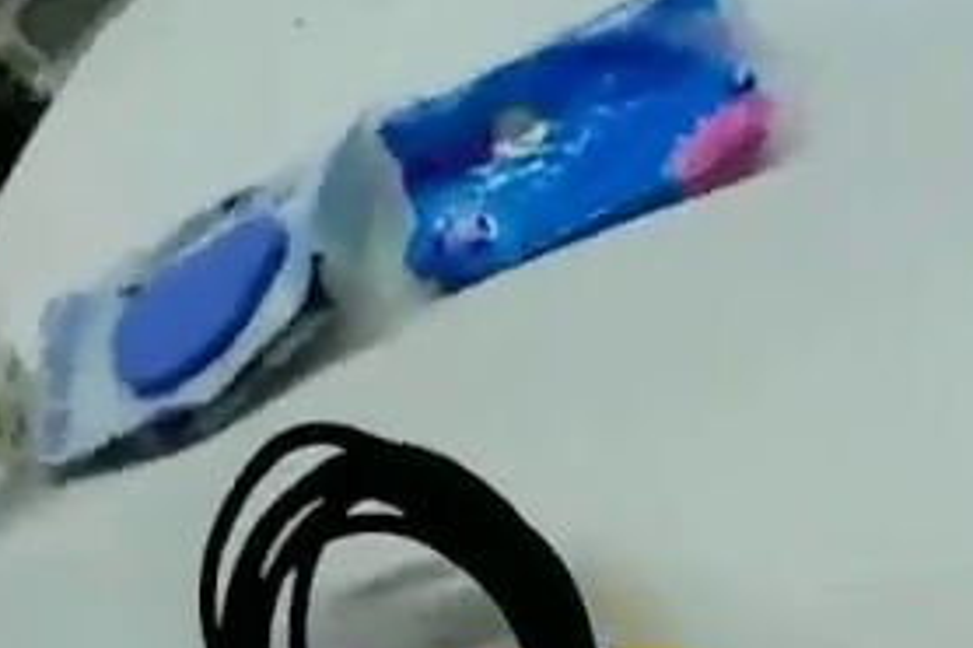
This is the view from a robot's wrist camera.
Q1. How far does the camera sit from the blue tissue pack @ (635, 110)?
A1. roughly 24.5 cm

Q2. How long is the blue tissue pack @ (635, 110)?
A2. roughly 12.8 cm

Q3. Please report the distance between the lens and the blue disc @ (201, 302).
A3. roughly 29.5 cm

